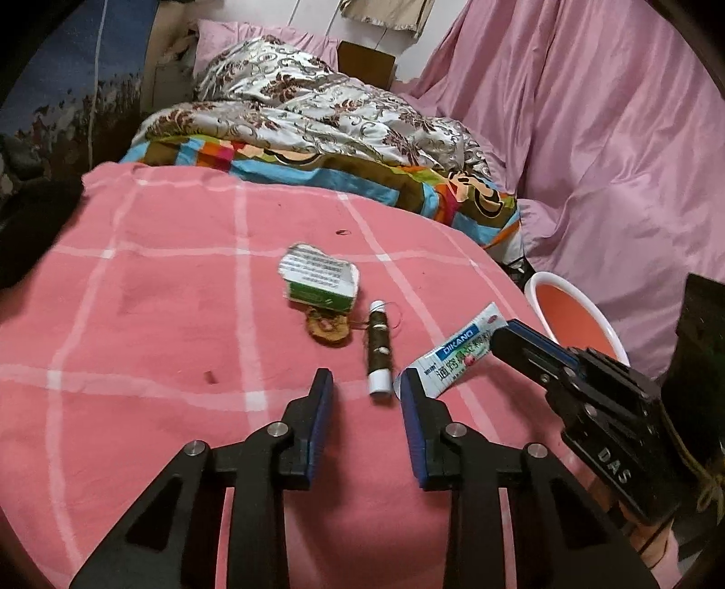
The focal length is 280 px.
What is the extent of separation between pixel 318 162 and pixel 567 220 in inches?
26.63

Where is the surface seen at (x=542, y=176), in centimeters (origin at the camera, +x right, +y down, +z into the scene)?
(73.4, -52.8, 87.9)

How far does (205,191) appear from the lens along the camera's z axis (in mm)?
206

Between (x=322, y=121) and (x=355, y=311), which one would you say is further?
(x=322, y=121)

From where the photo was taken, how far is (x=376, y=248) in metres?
0.222

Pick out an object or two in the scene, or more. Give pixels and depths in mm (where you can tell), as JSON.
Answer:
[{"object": "white DIKANG ointment tube", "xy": [447, 358], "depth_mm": 142}, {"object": "brown thread spool", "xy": [379, 349]}, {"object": "patterned quilt", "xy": [317, 104], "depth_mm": 824}, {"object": "pink checked bedsheet", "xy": [159, 317], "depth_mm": 117}, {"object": "dried brown slice", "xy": [329, 330], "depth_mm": 143}, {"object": "torn green-and-white carton", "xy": [322, 281], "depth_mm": 145}]

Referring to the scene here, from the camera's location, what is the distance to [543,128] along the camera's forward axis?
2.801 feet

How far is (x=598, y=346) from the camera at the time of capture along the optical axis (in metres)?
0.397

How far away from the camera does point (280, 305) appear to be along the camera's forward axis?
15.1cm

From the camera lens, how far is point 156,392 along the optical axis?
0.091 meters

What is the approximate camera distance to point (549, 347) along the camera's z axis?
0.125m

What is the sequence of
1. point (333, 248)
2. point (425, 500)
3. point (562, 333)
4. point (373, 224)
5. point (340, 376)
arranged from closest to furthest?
point (425, 500) → point (340, 376) → point (333, 248) → point (373, 224) → point (562, 333)

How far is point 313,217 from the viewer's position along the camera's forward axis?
0.749 feet

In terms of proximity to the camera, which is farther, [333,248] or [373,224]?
[373,224]

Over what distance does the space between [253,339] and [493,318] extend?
0.130m

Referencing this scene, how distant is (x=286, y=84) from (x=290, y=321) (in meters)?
1.131

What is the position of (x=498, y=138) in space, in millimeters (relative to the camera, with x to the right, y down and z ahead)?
(640, -796, 1035)

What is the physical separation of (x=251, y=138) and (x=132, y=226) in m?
0.538
